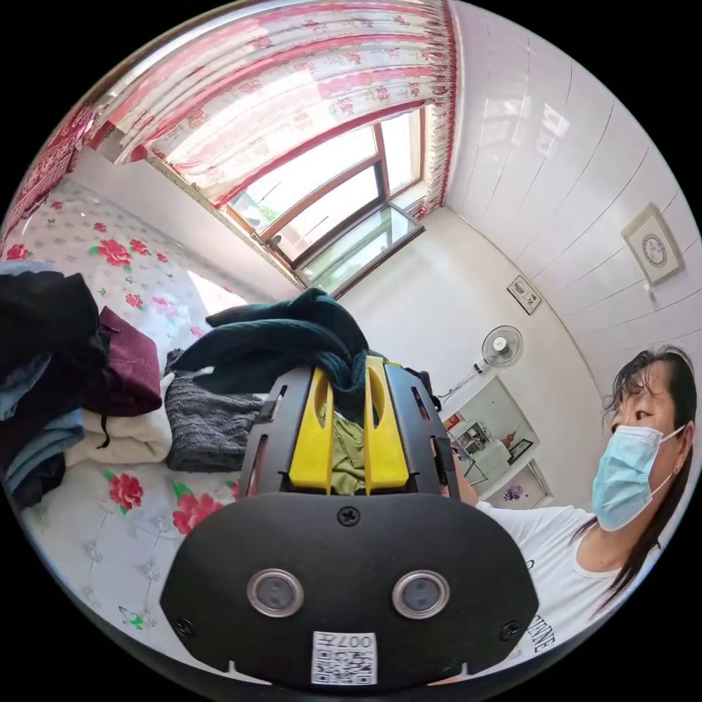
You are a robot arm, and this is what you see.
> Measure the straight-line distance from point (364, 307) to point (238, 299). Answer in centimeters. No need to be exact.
133 cm
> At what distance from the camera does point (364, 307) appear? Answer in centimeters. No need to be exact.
221 cm
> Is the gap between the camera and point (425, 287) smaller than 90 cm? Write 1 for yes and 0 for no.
0
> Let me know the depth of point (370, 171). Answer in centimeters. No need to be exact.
146 cm
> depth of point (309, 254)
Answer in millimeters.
1949 mm
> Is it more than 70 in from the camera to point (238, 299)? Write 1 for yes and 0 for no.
0
